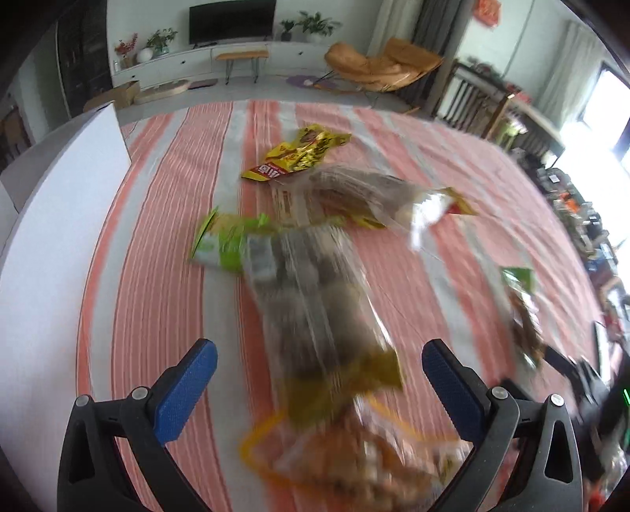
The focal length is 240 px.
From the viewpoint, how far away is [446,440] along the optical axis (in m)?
0.13

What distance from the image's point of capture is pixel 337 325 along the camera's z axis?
0.384ft

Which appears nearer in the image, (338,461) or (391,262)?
(338,461)

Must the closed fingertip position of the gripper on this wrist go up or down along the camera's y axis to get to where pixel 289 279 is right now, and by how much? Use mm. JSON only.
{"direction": "up", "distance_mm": 30}

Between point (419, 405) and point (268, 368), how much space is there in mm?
113

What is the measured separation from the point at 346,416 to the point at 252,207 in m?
0.19

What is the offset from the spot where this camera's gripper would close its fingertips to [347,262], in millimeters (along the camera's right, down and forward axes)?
(17, -39, 5)

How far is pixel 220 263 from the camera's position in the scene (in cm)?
17.7

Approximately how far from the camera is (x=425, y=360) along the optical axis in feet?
0.33

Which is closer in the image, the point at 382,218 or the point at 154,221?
the point at 382,218

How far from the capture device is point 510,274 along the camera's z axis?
8.73 inches

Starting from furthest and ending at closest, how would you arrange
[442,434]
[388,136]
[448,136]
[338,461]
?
[448,136]
[388,136]
[442,434]
[338,461]

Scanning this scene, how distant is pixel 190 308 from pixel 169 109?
6.780 feet

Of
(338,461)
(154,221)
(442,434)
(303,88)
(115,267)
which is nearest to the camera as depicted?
(338,461)

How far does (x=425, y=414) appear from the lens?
0.474ft

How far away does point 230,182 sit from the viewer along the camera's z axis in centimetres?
23.0

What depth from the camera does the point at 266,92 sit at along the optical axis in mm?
1553

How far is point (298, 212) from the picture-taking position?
0.691 ft

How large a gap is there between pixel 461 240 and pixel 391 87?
163.4cm

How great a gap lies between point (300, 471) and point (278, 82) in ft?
8.15

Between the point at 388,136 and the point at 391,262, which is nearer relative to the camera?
the point at 391,262

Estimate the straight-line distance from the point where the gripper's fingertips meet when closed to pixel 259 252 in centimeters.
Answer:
5.8

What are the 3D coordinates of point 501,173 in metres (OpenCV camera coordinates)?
(0.394, -0.208, 0.380)

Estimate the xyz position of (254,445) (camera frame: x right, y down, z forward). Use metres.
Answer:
(-0.040, 0.111, 0.121)

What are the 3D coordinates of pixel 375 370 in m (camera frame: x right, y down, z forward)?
(0.029, 0.050, 0.112)

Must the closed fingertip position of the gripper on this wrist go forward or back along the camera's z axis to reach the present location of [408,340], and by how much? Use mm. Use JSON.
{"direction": "forward", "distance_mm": 43}

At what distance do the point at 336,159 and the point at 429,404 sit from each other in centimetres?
27.6
